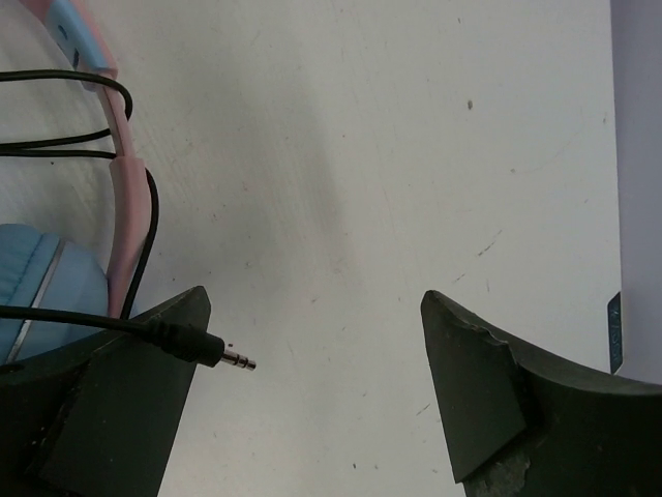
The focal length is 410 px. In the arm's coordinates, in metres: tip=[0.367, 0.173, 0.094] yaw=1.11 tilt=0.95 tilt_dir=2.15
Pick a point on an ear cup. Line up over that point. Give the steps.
Ear cup: at (37, 278)
Going straight down, the gripper lands at: (237, 273)
Offset right in the image ≈ -0.084 m
Offset up in the image ≈ 0.013 m
Image right, in the arm's axes = (cos(yaw), sin(yaw)) = (cos(1.11), sin(1.11)) = (0.445, 0.896)
Image up, in the arm's axes = (-sin(yaw), cos(yaw)) = (-0.896, 0.445)
Move = offset right · image right + offset up · image up = -0.084 · (0.445, 0.896) + 0.013 · (-0.896, 0.445) = (-0.049, -0.069) m
Goal = tip + move = (0.367, 0.173) + (-0.049, -0.069) = (0.318, 0.104) m
Length of the move = √((-0.049)² + (-0.069)²) = 0.085 m
Lined up before moving (within 0.02 m)? 0.085 ≥ 0.02, so no
